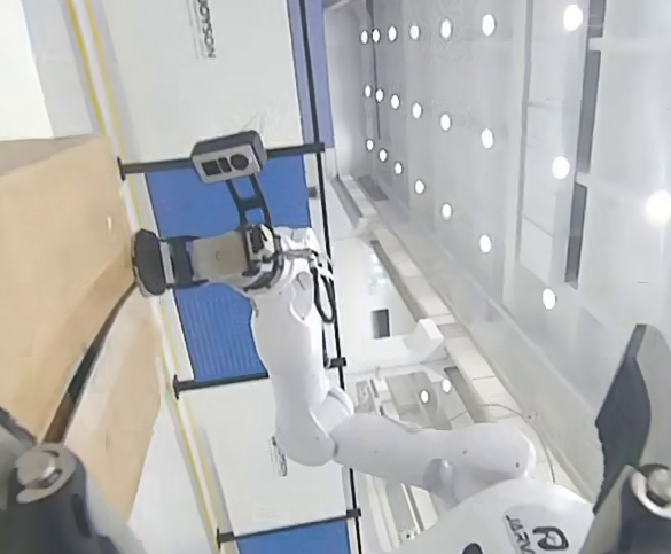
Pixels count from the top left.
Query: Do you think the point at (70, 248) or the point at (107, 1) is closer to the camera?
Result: The point at (70, 248)
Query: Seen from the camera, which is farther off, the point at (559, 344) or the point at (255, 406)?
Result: The point at (559, 344)
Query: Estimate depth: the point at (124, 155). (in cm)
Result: 312 centimetres
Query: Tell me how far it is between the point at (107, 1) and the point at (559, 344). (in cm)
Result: 497 centimetres
